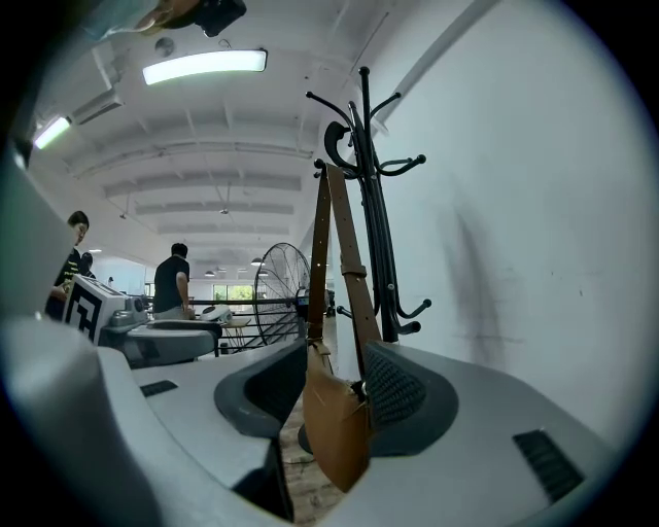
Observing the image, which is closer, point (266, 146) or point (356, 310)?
point (356, 310)

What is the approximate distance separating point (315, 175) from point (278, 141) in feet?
7.906

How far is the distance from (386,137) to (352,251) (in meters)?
1.036

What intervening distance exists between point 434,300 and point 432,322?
9.3cm

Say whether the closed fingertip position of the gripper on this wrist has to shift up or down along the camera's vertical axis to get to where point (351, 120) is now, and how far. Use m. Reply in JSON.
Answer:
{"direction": "up", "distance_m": 0.509}

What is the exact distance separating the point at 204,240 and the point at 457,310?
19.403 feet

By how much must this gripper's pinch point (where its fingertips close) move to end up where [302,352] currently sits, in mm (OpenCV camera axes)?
(-12, 7, -11)

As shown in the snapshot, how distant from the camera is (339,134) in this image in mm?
381

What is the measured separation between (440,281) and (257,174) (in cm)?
392.3

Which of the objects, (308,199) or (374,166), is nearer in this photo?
(374,166)

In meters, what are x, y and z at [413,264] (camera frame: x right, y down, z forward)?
(0.373, 0.000, 0.653)

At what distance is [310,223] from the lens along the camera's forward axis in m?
2.601

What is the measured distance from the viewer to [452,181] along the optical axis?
1.504 ft

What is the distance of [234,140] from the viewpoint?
1.822 meters

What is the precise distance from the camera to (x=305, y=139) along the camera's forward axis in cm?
216.7

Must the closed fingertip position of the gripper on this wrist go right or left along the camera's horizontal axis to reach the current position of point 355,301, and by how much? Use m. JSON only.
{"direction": "right", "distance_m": 0.034}

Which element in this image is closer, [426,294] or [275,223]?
[426,294]

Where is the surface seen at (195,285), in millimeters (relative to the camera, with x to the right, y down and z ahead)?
(-4672, 746, 4332)

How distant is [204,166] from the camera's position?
241.0 centimetres

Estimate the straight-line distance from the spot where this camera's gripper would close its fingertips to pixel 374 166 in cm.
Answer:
38.2

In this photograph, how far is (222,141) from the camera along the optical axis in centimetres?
178.9

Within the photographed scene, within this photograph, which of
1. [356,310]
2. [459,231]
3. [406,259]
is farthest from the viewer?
[406,259]

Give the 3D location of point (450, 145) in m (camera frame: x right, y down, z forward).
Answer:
(0.479, -0.474, 0.438)

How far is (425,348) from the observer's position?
21.64 inches

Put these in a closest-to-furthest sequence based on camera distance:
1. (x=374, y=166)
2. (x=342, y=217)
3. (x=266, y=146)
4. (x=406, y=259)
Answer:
(x=342, y=217) → (x=374, y=166) → (x=406, y=259) → (x=266, y=146)

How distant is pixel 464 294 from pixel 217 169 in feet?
13.877

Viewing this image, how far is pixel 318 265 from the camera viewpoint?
0.338 metres
